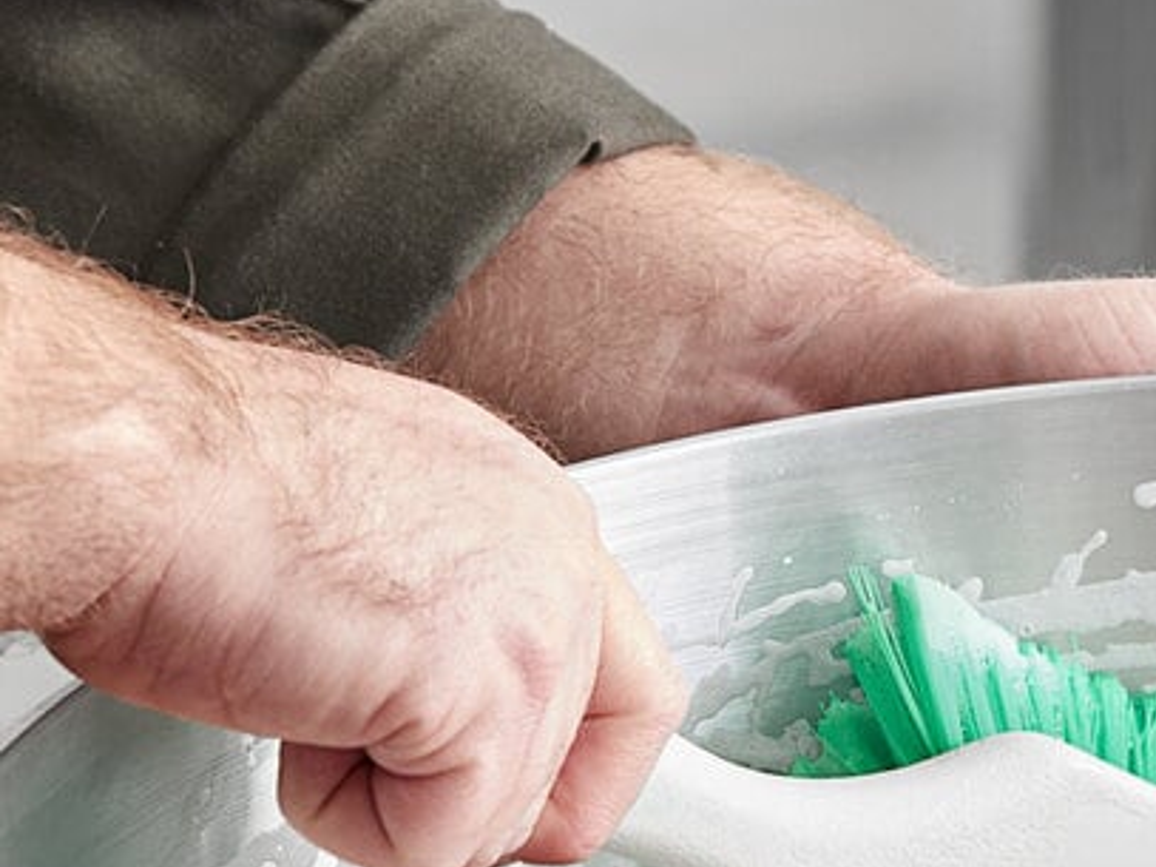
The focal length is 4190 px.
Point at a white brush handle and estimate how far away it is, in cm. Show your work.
Location: (708, 820)
Endpoints: (623, 820), (796, 822)
Size in pixels = √((796 - 623)² + (822 - 820)²) = 173 px
True size ≈ 2.9 cm
Depth = focal length · true size / size in pixels = 4190 · 2.9 / 173 = 70.2 cm
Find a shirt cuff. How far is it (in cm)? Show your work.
Location: (399, 166)
Endpoints: (183, 291), (586, 58)
Size in pixels = √((586 - 183)² + (291 - 58)²) = 466 px
True size ≈ 9.0 cm
Depth = focal length · true size / size in pixels = 4190 · 9.0 / 466 = 80.9 cm
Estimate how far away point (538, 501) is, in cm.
64.1
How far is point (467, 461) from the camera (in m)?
0.642
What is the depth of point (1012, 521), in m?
0.760
